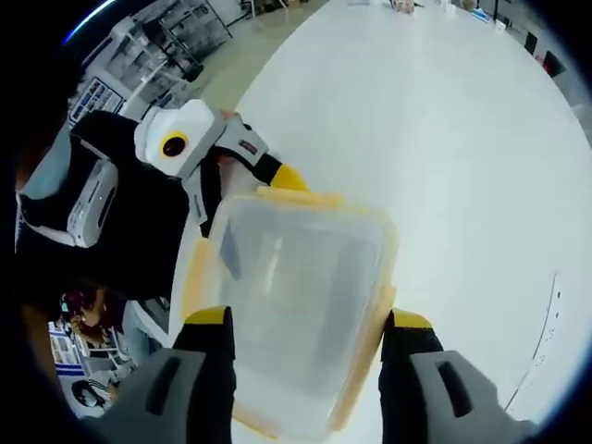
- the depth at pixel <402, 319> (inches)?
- 3.4 in
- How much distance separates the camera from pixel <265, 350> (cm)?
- 17.0 cm
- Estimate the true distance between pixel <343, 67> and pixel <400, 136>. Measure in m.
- 0.170 m
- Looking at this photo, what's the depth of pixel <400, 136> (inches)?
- 7.3 in
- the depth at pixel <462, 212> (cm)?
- 14.9 cm
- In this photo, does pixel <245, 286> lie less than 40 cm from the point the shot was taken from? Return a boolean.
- true
